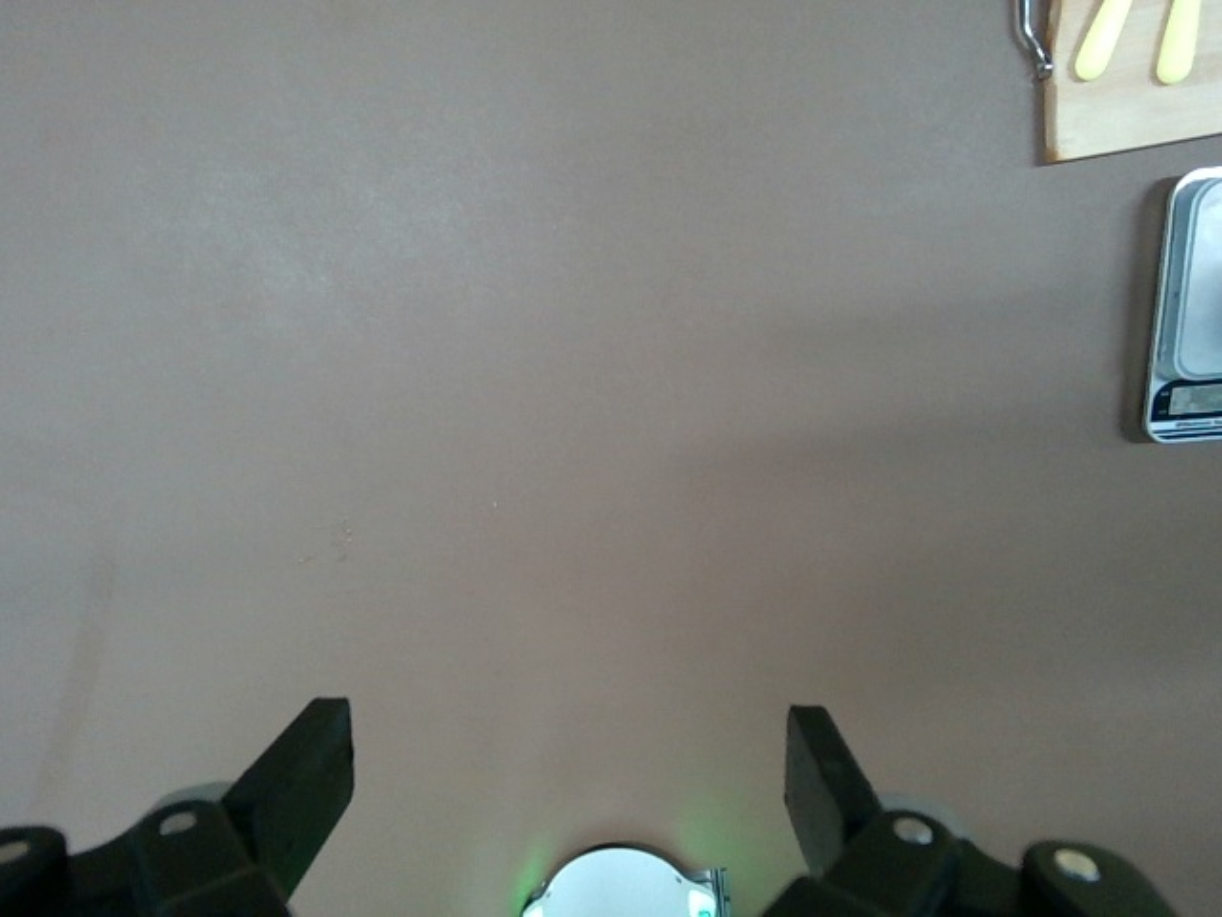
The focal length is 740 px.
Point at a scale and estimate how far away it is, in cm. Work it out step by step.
Location: (1186, 348)
Edge pixels: (1182, 180), (1182, 440)
Apparent size = 440 − 180 = 260 px
True size ≈ 19.6 cm
Depth = focal length × true size ÷ apparent size = 740 × 19.6 ÷ 260 = 55.8 cm
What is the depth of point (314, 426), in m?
0.60
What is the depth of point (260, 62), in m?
0.53
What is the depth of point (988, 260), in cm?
56.7
